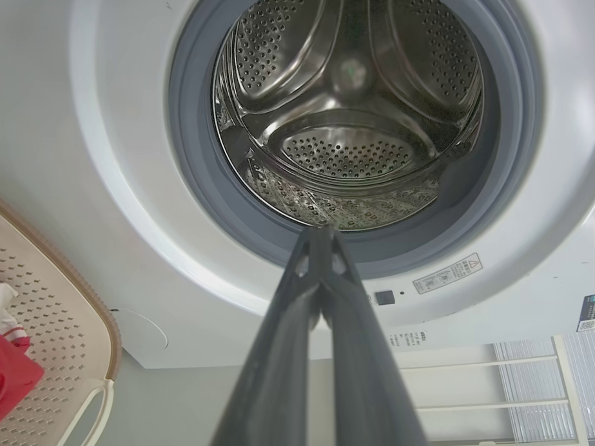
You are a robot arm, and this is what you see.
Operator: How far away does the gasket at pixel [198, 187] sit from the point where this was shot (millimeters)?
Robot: 359 mm.
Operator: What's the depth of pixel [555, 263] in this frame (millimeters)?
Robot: 309 mm.
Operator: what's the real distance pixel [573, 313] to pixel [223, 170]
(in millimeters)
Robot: 453 mm.
